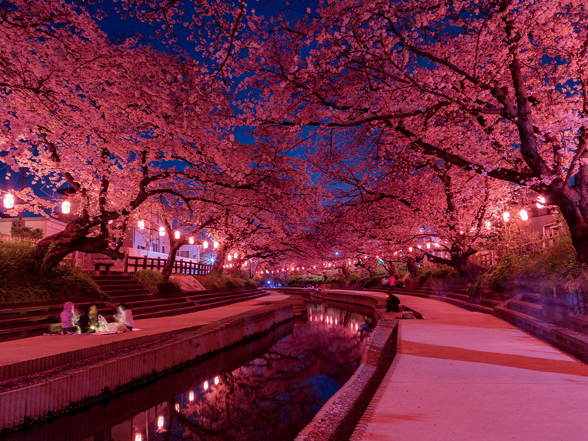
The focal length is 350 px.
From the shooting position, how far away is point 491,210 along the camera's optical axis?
1704 centimetres

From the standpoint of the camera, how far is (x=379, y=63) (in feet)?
32.5

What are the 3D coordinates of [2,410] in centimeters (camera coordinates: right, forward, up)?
(-406, 492, -265)

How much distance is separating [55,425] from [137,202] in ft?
25.2

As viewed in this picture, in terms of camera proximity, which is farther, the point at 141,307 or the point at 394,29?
the point at 141,307

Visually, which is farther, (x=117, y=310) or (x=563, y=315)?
(x=117, y=310)

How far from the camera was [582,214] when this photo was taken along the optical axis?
8562 mm

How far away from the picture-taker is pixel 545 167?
8390mm

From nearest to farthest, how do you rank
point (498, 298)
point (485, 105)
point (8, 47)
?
point (8, 47), point (485, 105), point (498, 298)

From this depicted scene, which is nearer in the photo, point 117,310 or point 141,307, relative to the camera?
point 117,310

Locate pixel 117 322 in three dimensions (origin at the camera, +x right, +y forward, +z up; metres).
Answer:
(-5.50, 10.95, -3.18)

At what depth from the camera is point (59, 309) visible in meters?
10.7

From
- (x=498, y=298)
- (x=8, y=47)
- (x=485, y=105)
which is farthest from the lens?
(x=498, y=298)

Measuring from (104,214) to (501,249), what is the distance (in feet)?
58.2

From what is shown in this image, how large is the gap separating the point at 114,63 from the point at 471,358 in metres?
11.6

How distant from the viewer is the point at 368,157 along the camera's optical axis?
16.6 metres

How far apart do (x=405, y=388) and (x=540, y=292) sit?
758cm

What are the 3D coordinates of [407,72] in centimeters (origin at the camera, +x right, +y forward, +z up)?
(342, 1046, 448)

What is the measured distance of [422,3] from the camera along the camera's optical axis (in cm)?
921

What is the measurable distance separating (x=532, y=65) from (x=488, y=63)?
1.37 meters

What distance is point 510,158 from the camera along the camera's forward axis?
1212cm

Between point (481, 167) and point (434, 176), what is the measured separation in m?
7.60

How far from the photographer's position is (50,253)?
37.4ft
